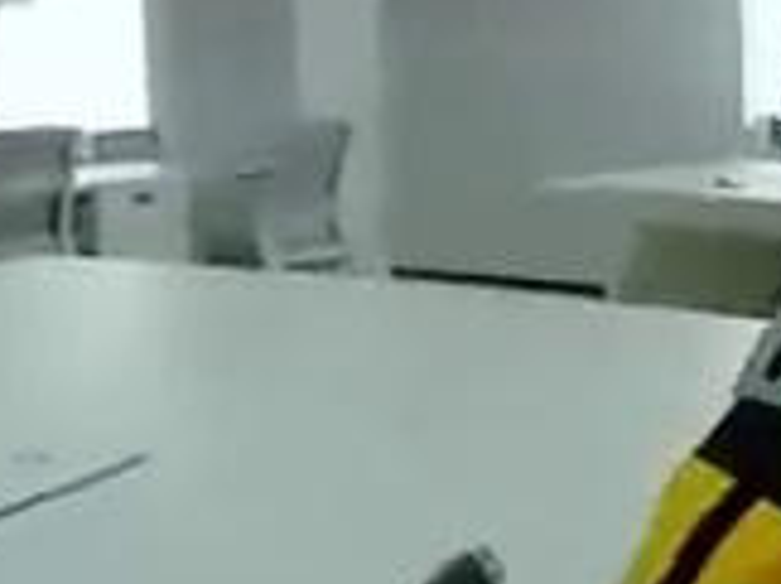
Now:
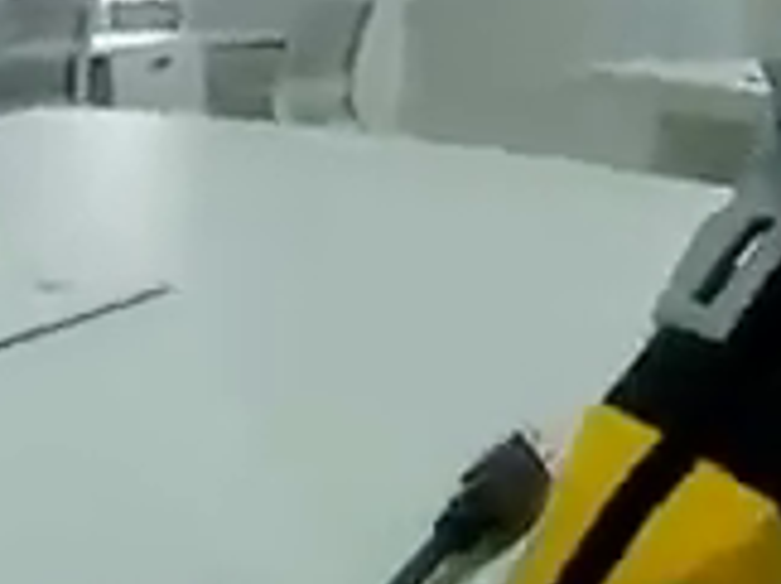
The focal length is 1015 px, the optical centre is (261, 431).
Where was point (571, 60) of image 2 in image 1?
[549, 171]
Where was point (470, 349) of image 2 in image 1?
[437, 508]
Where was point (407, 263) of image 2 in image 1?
[379, 417]
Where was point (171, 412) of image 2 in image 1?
out of view
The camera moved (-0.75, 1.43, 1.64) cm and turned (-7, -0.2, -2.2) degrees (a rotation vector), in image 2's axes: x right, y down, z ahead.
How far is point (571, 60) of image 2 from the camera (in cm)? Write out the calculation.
Match in image 1: (549, 171)
Lens distortion: too large to triangulate
Estimated depth ≈ 465.2 cm
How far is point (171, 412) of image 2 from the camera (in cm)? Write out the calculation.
Match in image 1: out of view, so can't triangulate
Estimated depth ≈ 29.6 cm
